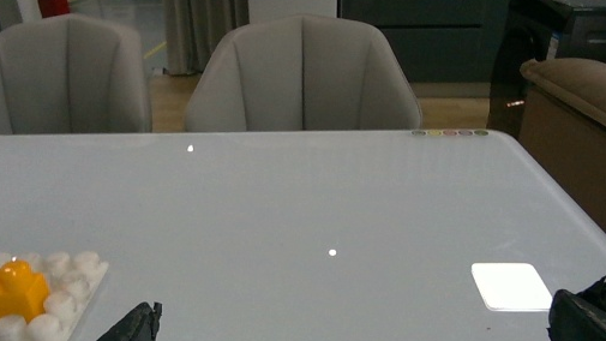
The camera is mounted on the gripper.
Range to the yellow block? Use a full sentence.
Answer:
From the viewpoint of this photo, the yellow block is 0.43 m away.
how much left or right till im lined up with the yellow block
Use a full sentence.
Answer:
The lateral move that lines the hand up with the yellow block is 0.26 m to the left.
